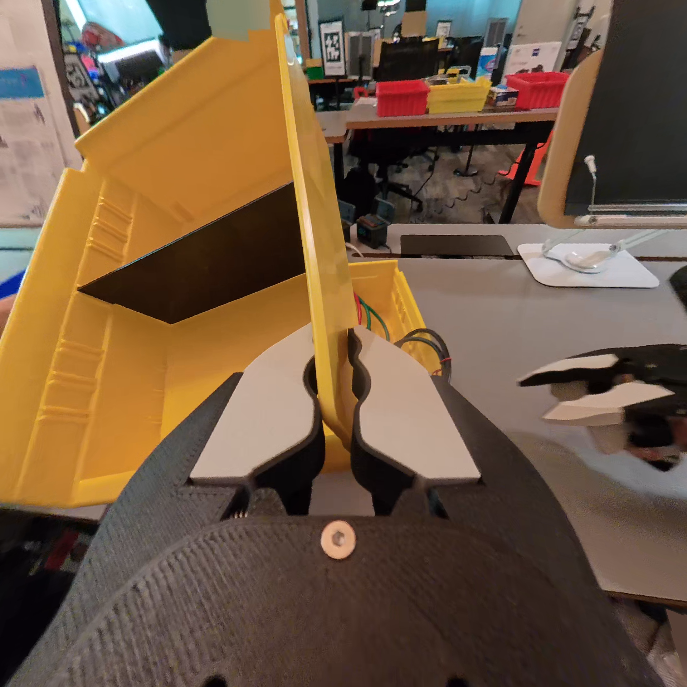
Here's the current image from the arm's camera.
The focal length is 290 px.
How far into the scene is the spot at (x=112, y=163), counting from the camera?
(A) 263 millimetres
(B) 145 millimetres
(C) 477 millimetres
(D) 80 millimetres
A
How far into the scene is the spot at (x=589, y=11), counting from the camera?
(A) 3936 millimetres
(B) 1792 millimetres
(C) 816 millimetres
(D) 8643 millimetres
A
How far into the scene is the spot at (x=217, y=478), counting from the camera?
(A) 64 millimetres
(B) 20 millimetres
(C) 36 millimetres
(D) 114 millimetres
A
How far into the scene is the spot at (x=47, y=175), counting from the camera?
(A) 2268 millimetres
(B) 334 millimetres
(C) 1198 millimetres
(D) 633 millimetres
D
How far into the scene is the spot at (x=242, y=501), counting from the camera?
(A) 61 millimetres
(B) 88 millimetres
A
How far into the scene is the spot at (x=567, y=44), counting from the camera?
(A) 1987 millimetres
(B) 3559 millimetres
B
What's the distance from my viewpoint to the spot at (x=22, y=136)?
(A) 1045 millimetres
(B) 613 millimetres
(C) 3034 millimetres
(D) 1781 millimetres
B
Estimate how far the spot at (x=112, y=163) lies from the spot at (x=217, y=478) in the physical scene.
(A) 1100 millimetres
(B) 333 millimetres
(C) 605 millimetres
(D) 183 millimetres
B
